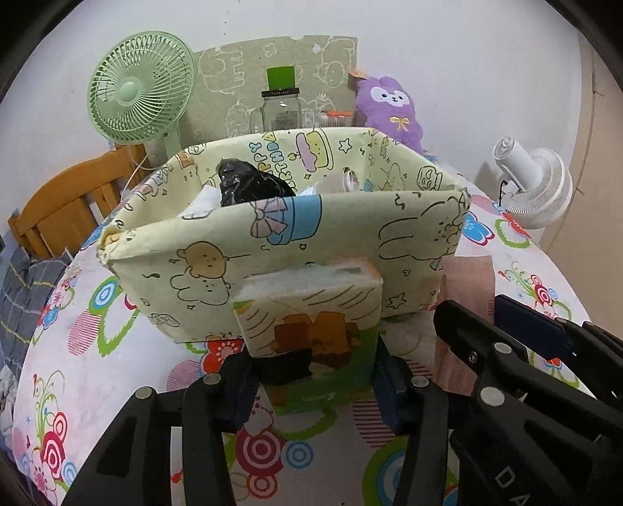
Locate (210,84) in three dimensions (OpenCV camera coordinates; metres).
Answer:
(-0.245, -0.443, 0.395)

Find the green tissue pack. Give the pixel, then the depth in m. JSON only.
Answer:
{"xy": [312, 335], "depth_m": 0.084}

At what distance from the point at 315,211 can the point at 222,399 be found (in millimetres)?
77

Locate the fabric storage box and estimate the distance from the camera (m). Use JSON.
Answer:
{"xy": [343, 241], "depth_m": 0.103}

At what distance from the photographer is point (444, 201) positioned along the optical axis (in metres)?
0.095

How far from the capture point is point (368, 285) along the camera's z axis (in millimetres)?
79

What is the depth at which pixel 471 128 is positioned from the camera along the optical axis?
514 millimetres

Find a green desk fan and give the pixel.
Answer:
[140,90]

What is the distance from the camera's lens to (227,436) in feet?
0.359

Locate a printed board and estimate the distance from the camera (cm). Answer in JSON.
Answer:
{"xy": [241, 78], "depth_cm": 40.2}

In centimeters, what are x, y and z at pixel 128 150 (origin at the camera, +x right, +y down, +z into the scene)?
(-47.1, -30.9, 41.1)

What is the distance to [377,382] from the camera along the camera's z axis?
0.302ft

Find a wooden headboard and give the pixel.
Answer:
[66, 202]

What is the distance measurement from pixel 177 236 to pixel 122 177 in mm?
673

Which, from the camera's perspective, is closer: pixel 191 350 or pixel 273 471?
pixel 273 471

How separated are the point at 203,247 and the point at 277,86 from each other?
1.350 ft

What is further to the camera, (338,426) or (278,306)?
(338,426)

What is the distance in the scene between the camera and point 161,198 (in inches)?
5.74

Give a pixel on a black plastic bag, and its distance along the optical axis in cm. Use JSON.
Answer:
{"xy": [249, 183], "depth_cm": 13.2}

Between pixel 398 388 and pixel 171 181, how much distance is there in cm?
20.7

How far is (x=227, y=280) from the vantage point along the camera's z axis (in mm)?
109

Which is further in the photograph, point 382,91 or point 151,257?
point 382,91

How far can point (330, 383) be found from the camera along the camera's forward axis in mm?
97
